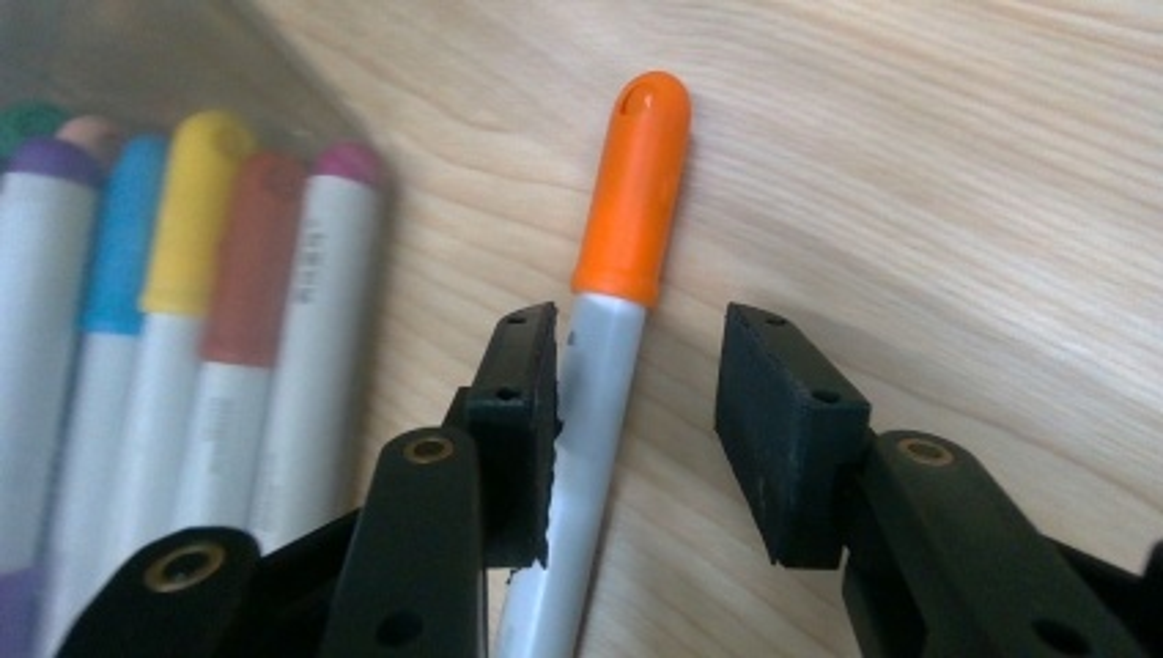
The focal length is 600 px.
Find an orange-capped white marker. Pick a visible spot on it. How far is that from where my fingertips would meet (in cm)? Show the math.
Where the fingertips would meet: pixel (627, 363), depth ≈ 11.2 cm
Orange-capped white marker: pixel (634, 190), depth ≈ 11.7 cm
Forward = object depth − fingertip depth = 11.7 − 11.2 = 0.5 cm
Right of the fingertips ≈ 0.2 cm
Down from the fingertips ≈ -3.4 cm
Total distance = √(forward² + right² + down²) = √(0.5² + 0.2² + (-3.4)²) = 3.4 cm
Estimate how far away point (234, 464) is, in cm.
12.0
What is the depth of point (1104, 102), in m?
0.113
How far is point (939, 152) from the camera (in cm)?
11.8
